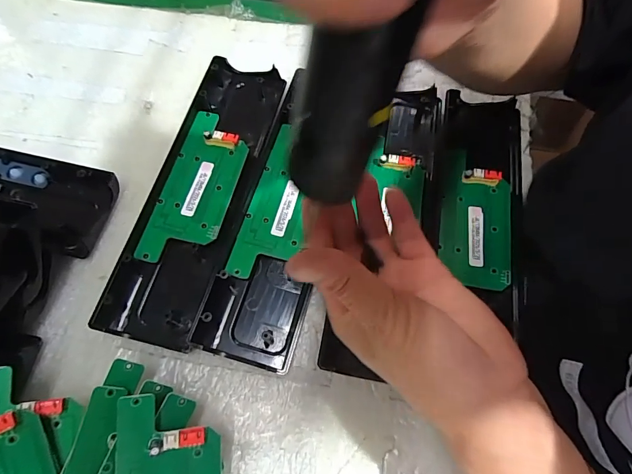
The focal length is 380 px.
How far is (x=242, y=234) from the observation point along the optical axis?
282mm

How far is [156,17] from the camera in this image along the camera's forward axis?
382mm

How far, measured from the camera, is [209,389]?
25.2cm

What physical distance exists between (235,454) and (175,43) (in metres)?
0.364

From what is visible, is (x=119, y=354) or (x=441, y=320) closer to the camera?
(x=441, y=320)

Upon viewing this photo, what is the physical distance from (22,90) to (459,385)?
1.410 ft

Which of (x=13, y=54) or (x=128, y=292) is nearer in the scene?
(x=128, y=292)

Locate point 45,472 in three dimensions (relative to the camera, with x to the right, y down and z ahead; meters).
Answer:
(-0.148, 0.129, 0.205)

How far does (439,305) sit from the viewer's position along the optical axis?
19.2cm

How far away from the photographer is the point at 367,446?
0.240 metres

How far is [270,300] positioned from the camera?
0.272 metres

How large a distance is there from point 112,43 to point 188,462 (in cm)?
37.5

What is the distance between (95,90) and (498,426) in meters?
0.400

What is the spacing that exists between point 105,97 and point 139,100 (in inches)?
1.25

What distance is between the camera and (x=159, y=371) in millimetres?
256

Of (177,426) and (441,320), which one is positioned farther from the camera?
(177,426)

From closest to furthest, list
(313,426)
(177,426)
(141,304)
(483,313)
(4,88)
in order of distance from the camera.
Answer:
(483,313) < (177,426) < (313,426) < (141,304) < (4,88)

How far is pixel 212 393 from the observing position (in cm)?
25.1

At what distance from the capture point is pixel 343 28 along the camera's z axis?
9.7cm

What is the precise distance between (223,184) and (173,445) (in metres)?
0.182

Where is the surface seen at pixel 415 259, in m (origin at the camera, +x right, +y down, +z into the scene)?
(0.055, 0.013, 0.208)

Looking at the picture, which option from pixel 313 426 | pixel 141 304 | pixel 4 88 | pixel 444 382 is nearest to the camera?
pixel 444 382

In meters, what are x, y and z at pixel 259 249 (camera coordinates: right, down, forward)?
(-0.042, 0.009, 0.280)
